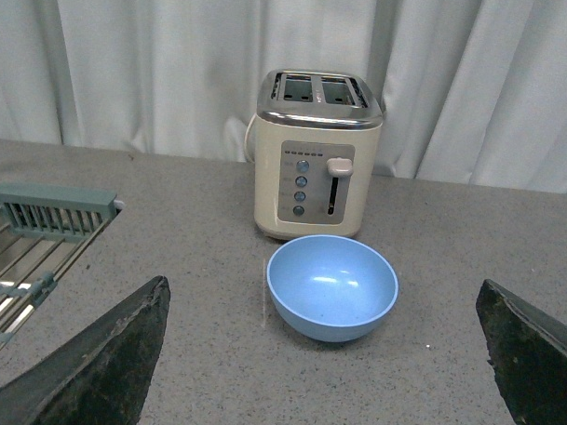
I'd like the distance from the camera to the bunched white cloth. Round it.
I can't spot any bunched white cloth.
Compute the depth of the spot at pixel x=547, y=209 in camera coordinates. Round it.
Relative to the camera, the spot at pixel x=547, y=209 sits at a depth of 64 cm.
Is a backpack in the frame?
Nope
